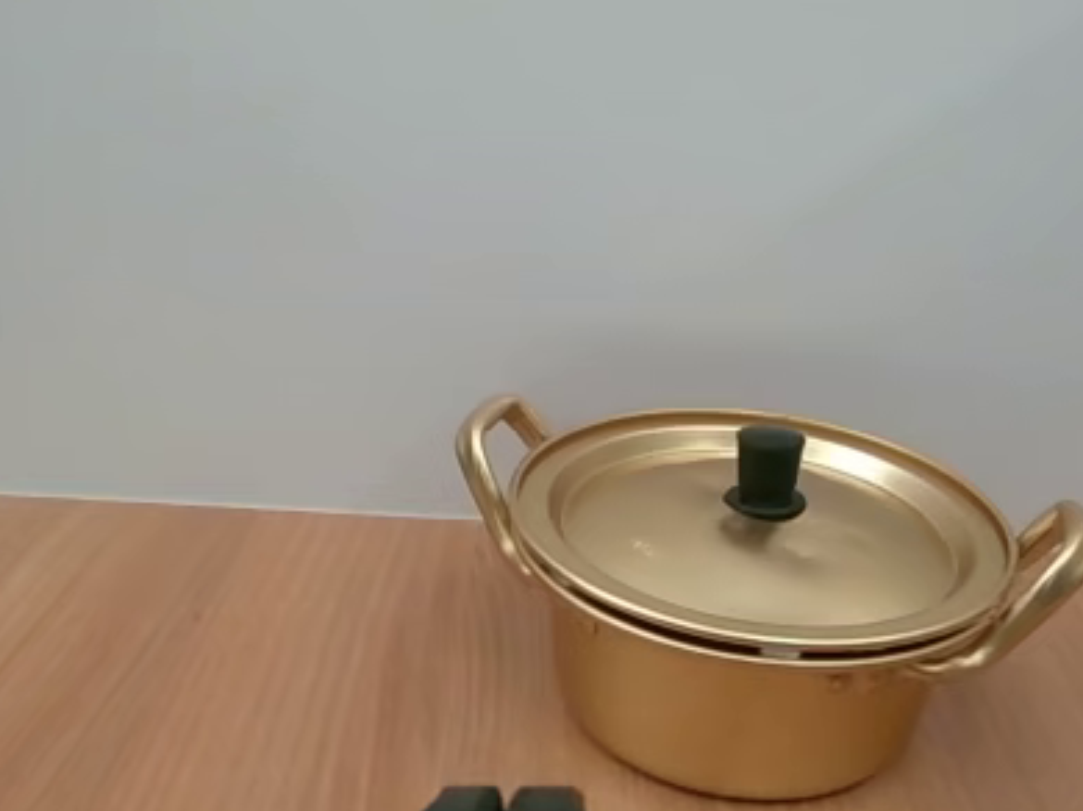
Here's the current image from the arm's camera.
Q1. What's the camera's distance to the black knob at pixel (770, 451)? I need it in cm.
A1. 34.4 cm

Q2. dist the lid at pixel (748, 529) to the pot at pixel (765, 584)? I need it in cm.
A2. 3.1 cm

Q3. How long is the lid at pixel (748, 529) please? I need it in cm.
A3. 16.0 cm

